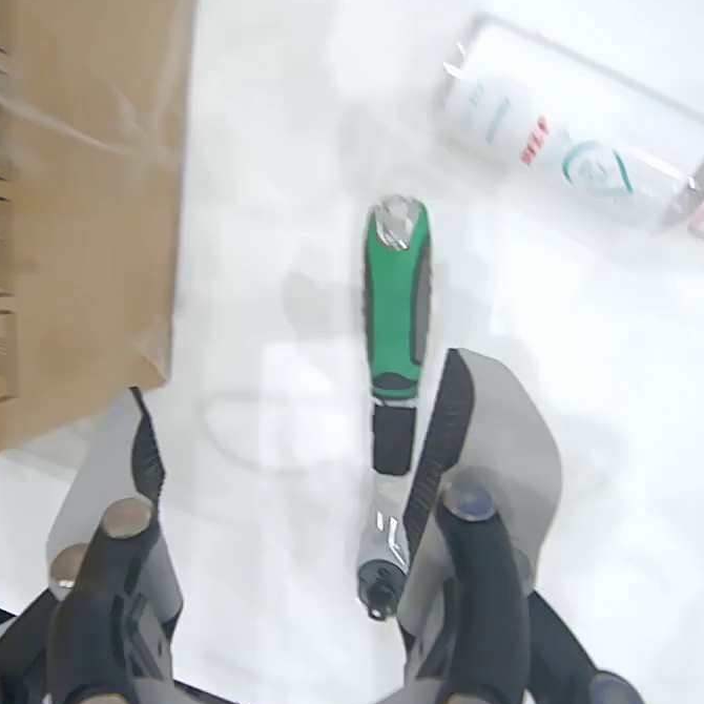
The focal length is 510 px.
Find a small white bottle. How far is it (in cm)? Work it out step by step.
Pixel: (542, 111)
Edges: (604, 212), (660, 95)
Size in pixels = sqrt((660 - 604)**2 + (212 - 95)**2) = 130 px
Real size ~ 4.2 cm
Distance = focal length * real size / size in pixels = 510 * 4.2 / 130 = 16.5 cm
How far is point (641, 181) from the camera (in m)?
0.16
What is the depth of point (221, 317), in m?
0.27
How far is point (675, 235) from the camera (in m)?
0.19
